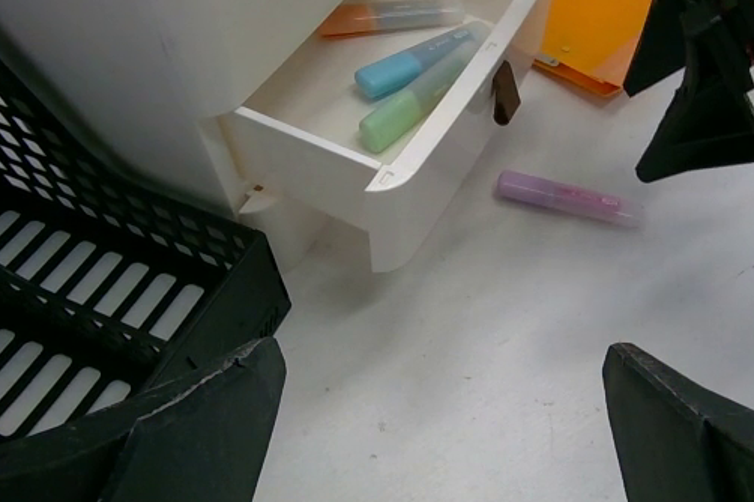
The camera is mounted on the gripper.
[request] Could you tell me how far to the left or right the blue highlighter is from the fingers?
a. left by 0.048m
b. right by 0.048m
[reply] a
[request] Determine whether the drawer at pixel 295,143 is positioned to the right of the gripper in the frame.
a. Yes
b. No
[reply] b
[request] Advance the TCP 0.35m along its approach direction: would it remain short of the drawer at pixel 295,143?
a. Yes
b. No
[reply] b
[request] What is the remaining forward travel for the fingers to reach the blue highlighter?
a. 0.446m
b. 0.690m
c. 0.288m
[reply] c
